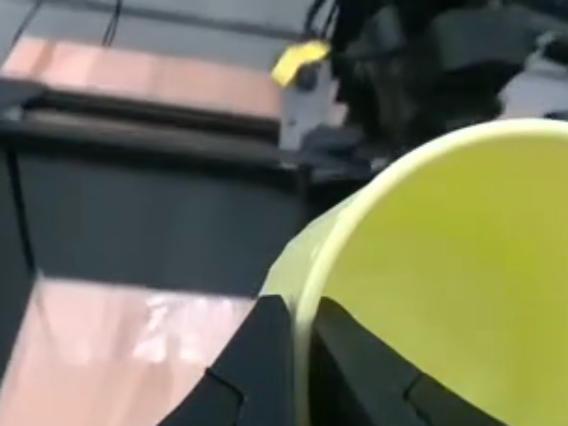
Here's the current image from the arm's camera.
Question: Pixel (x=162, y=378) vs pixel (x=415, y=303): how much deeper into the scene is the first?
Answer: 22.6 centimetres

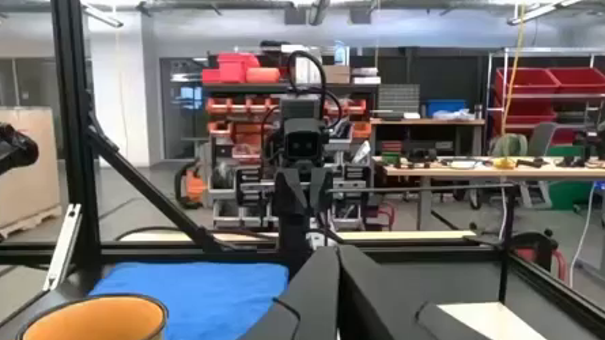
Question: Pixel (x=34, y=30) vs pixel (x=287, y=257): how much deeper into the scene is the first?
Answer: 396.0 centimetres

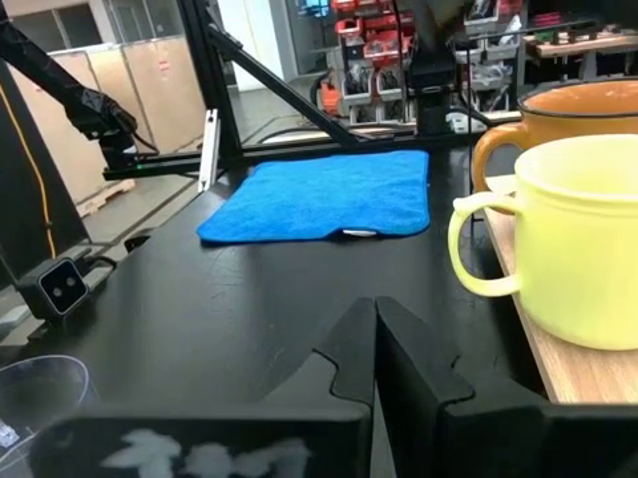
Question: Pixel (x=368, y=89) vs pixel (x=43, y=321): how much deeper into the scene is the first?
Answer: 185.5 centimetres

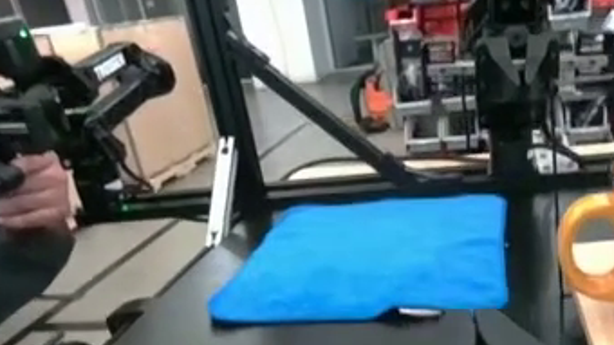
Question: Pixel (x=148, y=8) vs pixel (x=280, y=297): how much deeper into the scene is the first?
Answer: 461.4 centimetres

